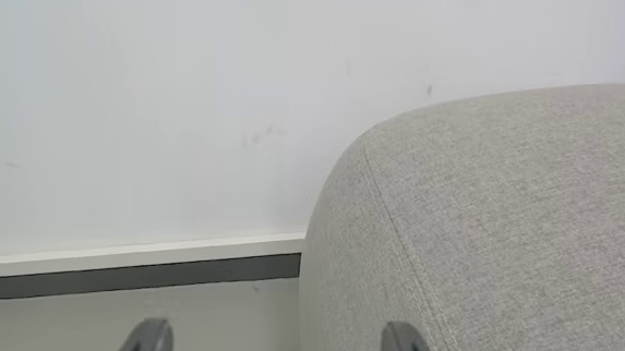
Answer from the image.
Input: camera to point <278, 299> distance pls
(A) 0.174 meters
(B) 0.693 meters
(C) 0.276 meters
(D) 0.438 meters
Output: B
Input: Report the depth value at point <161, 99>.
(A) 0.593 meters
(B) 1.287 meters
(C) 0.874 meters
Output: A
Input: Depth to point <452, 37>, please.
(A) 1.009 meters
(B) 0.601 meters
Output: B
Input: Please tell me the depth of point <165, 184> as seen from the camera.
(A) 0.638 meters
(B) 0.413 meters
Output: A
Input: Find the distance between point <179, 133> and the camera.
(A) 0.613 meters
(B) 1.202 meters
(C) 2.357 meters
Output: A
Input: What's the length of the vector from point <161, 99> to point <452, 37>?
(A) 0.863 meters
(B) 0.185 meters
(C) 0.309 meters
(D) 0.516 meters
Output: C
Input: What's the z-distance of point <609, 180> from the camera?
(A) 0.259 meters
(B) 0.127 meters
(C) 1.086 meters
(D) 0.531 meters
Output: A
